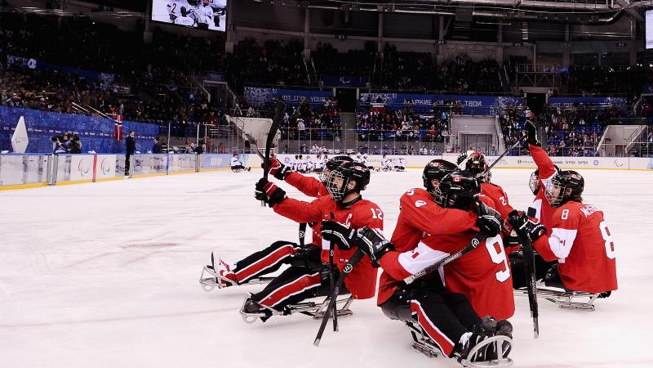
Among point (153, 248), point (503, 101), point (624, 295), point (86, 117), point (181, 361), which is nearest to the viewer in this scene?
point (181, 361)

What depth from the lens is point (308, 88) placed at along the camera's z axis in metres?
32.8

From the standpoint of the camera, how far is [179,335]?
2.66 metres

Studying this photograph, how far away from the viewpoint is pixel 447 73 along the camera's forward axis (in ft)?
114

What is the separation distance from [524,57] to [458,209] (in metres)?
36.7

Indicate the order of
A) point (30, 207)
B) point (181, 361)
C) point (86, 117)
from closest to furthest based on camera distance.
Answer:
point (181, 361) < point (30, 207) < point (86, 117)

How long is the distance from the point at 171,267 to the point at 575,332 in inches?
112

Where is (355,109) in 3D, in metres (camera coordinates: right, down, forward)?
(1.75, -4.52, 33.16)

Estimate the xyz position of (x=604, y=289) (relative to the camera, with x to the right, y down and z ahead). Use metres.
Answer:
(1.60, 0.61, 3.15)

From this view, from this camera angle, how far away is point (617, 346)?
2.59 meters

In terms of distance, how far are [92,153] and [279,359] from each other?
13.4 m

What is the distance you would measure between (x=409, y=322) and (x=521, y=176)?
1840cm

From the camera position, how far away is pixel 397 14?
3569cm

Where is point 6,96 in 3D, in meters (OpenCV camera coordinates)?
(-9.32, -2.53, 15.93)

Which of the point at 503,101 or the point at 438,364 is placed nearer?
the point at 438,364

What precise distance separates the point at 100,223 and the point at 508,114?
28.2 m

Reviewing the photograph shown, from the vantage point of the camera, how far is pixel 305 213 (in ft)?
10.5

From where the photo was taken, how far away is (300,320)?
297 centimetres

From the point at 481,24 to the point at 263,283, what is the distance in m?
35.2

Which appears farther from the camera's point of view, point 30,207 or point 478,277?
point 30,207

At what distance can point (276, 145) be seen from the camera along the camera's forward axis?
2583 centimetres

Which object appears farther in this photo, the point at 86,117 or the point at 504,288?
the point at 86,117

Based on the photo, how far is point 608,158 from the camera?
26.2 m
